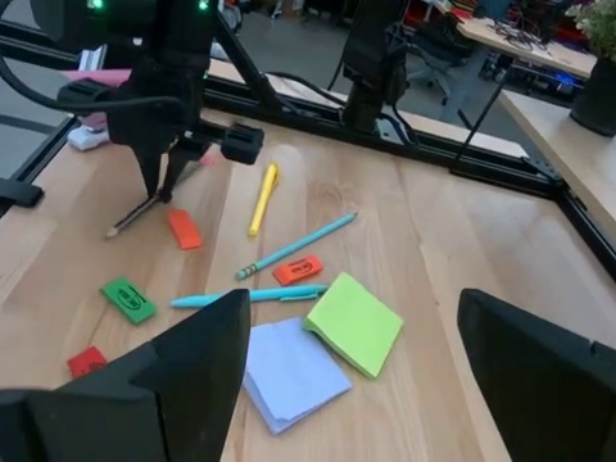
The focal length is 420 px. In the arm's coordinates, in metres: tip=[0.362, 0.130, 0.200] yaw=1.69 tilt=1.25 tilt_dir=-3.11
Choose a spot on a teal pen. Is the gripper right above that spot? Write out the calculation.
Teal pen: pixel (295, 293)
Spot straight below the gripper: below the image
Offset right in the image ≈ 0.023 m
Offset up in the image ≈ 0.187 m
Image right, in the arm's axes = (cos(yaw), sin(yaw)) = (cos(1.69), sin(1.69)) = (-0.119, 0.993)
Image up, in the arm's axes = (-sin(yaw), cos(yaw)) = (-0.993, -0.119)
Move = offset right · image right + offset up · image up = 0.023 · (-0.119, 0.993) + 0.187 · (-0.993, -0.119) = (-0.188, 0.001) m
Target = tip + move = (0.362, 0.130) + (-0.188, 0.001) = (0.174, 0.131) m
Length of the move = √((-0.188)² + 0.001²) = 0.188 m
Lined up (within 0.02 m)? 0.188 ≥ 0.02, so no
